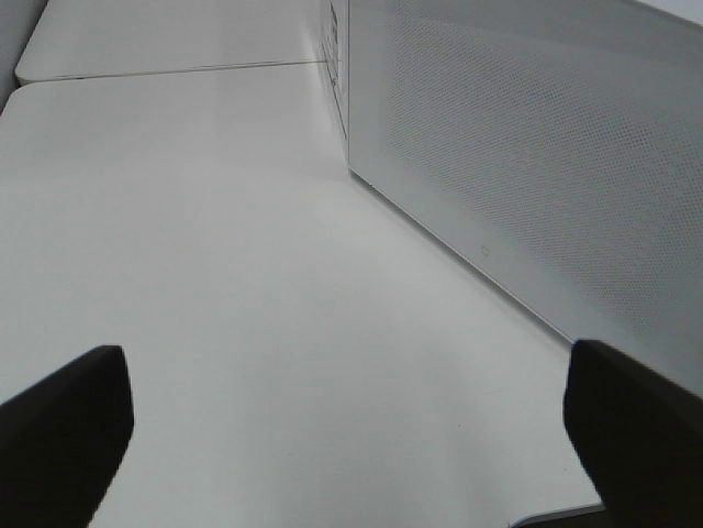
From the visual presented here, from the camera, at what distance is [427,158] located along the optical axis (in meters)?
0.422

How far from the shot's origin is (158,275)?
0.458 meters

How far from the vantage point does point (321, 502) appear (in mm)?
333

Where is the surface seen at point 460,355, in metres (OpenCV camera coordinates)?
(0.081, 0.084, 0.395)

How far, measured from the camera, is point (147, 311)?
434 mm

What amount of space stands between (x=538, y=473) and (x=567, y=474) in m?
0.017

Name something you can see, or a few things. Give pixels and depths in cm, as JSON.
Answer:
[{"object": "door", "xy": [528, 154], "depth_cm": 32.9}]

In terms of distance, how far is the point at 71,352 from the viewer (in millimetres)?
412

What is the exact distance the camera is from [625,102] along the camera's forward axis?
26.0 centimetres

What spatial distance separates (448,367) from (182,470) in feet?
0.624

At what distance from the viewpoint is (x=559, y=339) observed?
1.316 feet

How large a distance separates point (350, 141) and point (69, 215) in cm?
27.2

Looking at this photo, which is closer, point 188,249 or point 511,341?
point 511,341

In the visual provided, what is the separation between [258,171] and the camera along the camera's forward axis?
1.782 feet

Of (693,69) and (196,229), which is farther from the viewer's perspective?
(196,229)

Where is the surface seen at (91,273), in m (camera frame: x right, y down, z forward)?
(-0.219, 0.028, 0.463)

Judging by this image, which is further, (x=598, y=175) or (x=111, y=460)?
(x=598, y=175)

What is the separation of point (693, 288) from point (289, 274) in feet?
0.937
